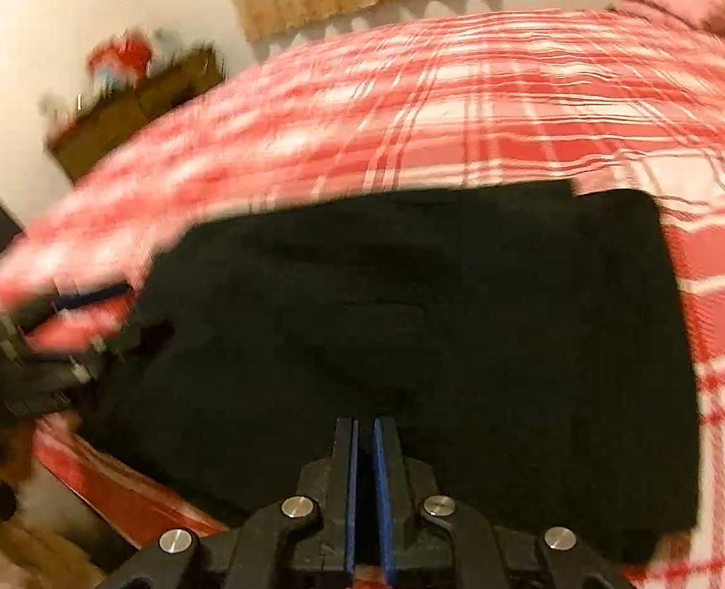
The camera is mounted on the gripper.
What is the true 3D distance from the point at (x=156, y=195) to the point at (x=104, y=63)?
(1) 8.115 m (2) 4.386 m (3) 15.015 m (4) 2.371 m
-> (4)
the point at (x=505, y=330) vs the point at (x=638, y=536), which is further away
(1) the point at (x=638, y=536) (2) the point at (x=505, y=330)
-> (2)
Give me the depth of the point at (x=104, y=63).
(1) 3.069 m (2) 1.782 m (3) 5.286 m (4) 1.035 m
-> (2)
